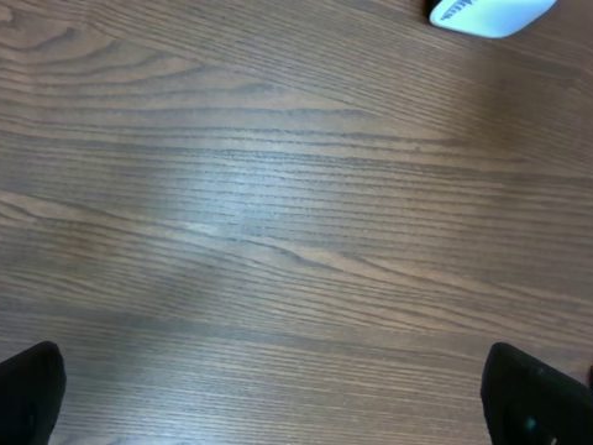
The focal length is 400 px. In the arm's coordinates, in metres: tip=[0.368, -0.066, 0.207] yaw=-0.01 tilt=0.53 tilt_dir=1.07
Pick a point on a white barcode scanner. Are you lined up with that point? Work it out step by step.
White barcode scanner: pixel (493, 19)
Where the gripper would land: (189, 269)
Offset right in the picture ≈ 0.242 m
Offset up in the picture ≈ 0.205 m
Picture right, in the arm's axes = (cos(yaw), sin(yaw)) = (cos(-0.01), sin(-0.01)) = (1.000, -0.010)
Picture up, in the arm's axes = (-sin(yaw), cos(yaw)) = (0.010, 1.000)
Move = offset right * picture right + offset up * picture up = 0.242 * (1.000, -0.010) + 0.205 * (0.010, 1.000) = (0.244, 0.203) m
Target = tip + move = (0.368, -0.066) + (0.244, 0.203) = (0.612, 0.137) m
Distance to move = sqrt(0.244^2 + 0.203^2) = 0.317 m
Lined up (within 0.02 m)? 0.317 >= 0.02, so no
